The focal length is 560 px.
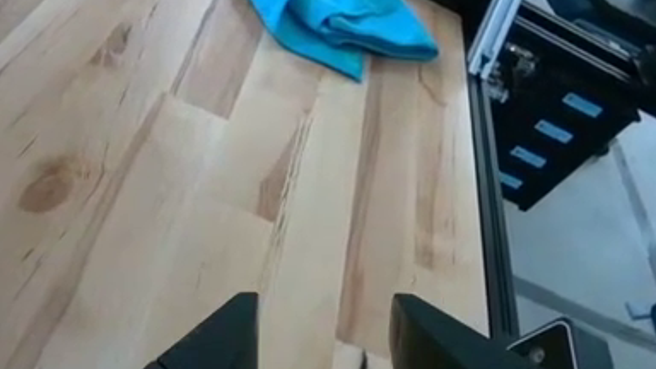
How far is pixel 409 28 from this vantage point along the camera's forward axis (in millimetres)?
501

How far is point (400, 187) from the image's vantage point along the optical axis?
0.37 metres

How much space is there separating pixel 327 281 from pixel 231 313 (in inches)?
8.04

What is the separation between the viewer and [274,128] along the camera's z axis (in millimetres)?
354

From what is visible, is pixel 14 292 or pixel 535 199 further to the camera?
pixel 535 199

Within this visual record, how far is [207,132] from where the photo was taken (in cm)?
32.5

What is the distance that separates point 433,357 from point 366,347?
0.20 meters

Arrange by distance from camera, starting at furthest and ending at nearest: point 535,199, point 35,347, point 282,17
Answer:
1. point 535,199
2. point 282,17
3. point 35,347

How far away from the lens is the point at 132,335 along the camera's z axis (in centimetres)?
22.6

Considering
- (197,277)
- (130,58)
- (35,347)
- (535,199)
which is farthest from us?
(535,199)

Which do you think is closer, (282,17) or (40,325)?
(40,325)

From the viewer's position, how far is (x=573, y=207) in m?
2.15

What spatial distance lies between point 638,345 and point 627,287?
251 millimetres

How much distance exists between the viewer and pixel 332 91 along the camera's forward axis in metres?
0.41

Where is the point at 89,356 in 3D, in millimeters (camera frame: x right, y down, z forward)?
(-97, 69, 213)

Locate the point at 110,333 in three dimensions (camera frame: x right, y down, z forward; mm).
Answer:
(-92, 63, 222)

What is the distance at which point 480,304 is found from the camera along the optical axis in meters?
0.33

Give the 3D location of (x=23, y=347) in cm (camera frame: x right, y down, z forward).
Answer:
(-11.9, 6.4, 20.3)

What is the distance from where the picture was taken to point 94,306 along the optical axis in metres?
0.23

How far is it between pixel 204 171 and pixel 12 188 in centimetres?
9.8

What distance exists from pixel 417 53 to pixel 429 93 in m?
0.04

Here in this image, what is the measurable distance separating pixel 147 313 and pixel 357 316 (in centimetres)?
10.8
